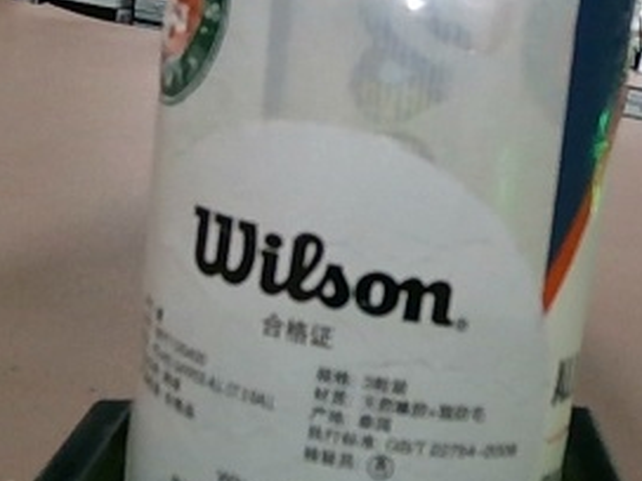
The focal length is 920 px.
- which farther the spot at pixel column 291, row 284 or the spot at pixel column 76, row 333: the spot at pixel column 76, row 333
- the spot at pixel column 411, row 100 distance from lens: 10.6 cm
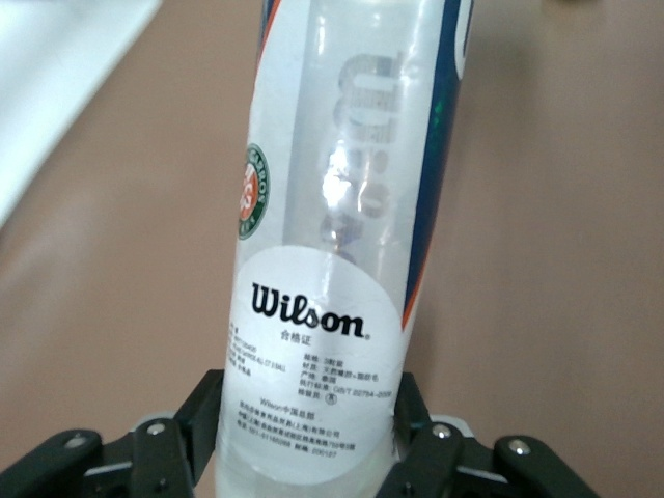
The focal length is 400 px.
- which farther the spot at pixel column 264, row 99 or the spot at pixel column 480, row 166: the spot at pixel column 480, row 166
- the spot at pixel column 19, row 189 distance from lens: 39.3 cm
